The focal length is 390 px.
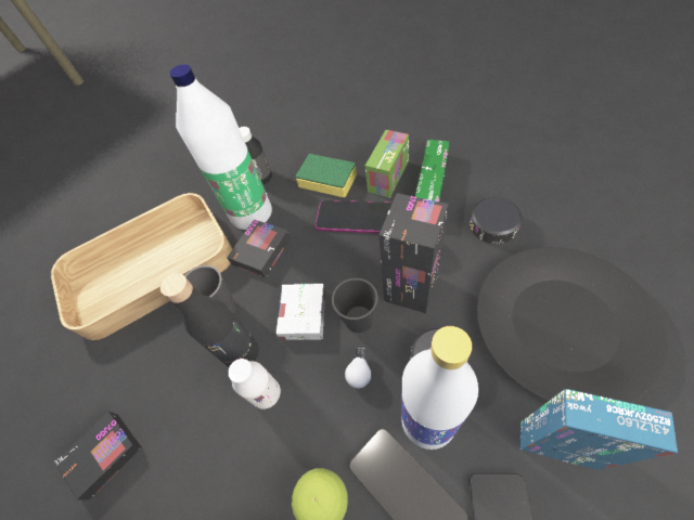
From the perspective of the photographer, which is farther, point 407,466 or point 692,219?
point 692,219

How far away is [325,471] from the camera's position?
1.632 ft

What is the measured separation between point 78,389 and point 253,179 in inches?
17.80

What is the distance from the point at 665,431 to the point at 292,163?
0.758 meters

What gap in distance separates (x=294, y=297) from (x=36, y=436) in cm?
44.9

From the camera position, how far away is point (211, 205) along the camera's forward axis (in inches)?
32.85

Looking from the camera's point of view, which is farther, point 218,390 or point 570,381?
point 218,390

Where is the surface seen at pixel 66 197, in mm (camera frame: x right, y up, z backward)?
(-638, 142, -899)

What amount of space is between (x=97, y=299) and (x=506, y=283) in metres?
0.733

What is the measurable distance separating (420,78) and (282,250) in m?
0.585

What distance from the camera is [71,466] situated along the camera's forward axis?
21.91 inches

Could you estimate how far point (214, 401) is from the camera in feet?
1.999

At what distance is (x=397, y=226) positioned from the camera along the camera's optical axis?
20.08 inches

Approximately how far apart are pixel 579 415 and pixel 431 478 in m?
0.220

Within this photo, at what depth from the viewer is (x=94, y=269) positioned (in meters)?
0.773

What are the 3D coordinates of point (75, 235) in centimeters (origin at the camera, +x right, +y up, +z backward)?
(-57.2, 5.1, -83.2)

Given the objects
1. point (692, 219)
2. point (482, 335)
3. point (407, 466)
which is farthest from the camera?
point (692, 219)

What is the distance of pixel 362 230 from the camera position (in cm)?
74.4

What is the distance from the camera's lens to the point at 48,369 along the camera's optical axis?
67.0 cm

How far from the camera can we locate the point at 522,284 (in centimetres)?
64.9

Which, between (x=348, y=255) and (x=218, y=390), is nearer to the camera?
(x=218, y=390)

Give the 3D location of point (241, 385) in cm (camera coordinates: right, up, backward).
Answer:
(-13.8, -16.4, -51.7)

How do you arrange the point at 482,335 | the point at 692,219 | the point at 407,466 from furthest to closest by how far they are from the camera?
1. the point at 692,219
2. the point at 482,335
3. the point at 407,466
